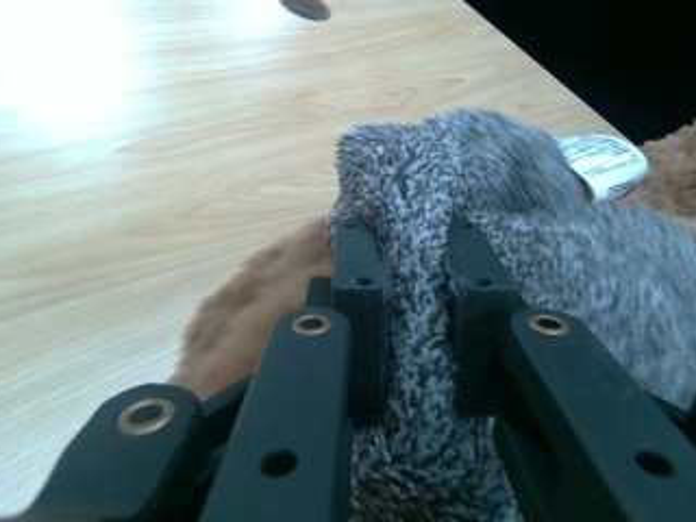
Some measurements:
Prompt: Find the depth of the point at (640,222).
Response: ~11.5 cm

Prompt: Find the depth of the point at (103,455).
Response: ~5.6 cm

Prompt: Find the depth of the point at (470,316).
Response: ~8.1 cm

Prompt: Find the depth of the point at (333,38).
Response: ~42.2 cm

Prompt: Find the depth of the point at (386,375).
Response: ~8.8 cm

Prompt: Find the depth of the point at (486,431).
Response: ~8.6 cm

